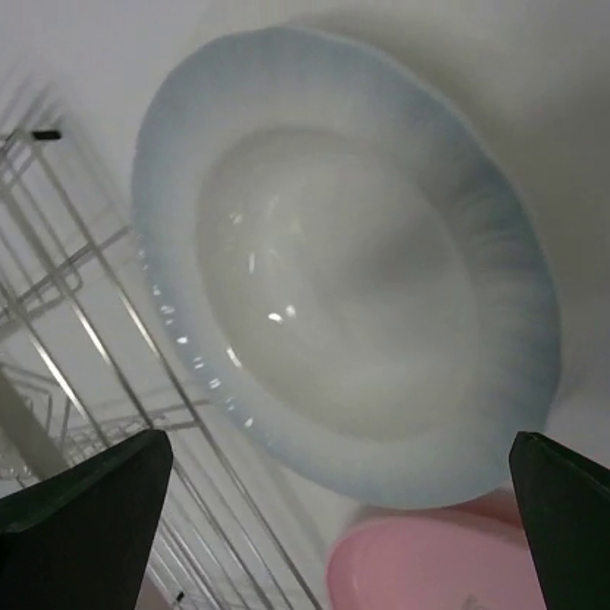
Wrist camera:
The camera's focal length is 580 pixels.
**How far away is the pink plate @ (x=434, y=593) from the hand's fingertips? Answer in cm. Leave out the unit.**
19.4

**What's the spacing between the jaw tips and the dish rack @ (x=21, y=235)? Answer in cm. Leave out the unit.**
33.6

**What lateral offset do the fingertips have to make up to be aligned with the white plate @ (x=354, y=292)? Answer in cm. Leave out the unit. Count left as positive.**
-0.7

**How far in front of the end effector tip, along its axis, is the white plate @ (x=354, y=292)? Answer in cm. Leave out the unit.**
10.1

